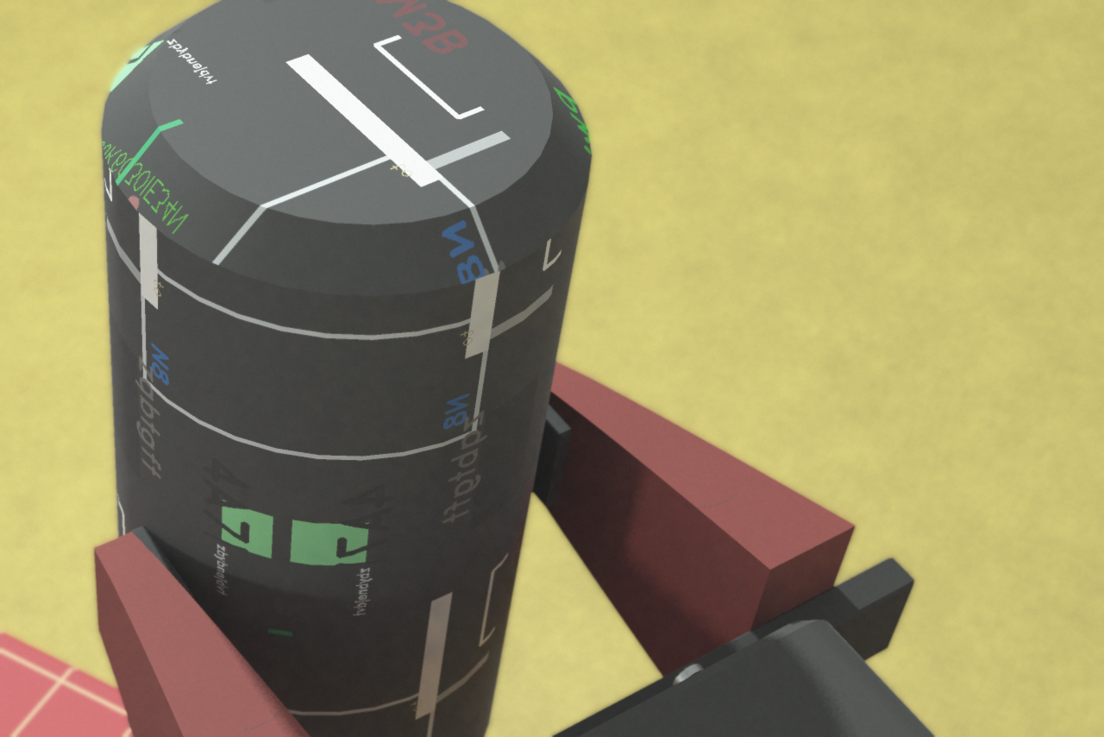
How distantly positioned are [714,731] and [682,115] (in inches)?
75.67

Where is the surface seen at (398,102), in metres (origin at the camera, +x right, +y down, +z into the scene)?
(-0.020, -0.034, 0.248)

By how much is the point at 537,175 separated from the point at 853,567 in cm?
149.5

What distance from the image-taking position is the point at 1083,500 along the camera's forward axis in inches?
68.41

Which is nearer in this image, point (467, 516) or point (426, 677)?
point (467, 516)

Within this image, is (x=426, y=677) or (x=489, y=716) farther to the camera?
(x=489, y=716)

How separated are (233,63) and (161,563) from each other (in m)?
0.072

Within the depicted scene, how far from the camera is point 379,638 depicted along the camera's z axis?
0.279 m

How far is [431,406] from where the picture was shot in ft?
0.812

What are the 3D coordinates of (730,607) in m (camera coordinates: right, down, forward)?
(0.026, 0.035, 0.281)

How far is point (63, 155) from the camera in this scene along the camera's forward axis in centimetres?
215.2

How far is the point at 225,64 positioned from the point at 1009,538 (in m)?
1.542

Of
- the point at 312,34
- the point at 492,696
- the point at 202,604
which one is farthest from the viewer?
the point at 492,696

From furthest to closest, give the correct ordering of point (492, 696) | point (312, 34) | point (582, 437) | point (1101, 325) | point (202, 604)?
point (1101, 325) → point (492, 696) → point (582, 437) → point (202, 604) → point (312, 34)

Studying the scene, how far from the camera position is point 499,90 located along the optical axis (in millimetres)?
253

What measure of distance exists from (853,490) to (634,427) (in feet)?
4.895

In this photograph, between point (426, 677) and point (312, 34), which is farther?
point (426, 677)

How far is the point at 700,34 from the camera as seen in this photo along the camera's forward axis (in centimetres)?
224.1

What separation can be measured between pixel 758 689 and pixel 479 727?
0.079 metres

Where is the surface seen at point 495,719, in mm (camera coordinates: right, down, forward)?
(-47, 292, 1612)

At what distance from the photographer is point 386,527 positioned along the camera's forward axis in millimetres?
262

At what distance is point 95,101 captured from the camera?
2216mm

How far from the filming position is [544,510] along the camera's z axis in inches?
69.42
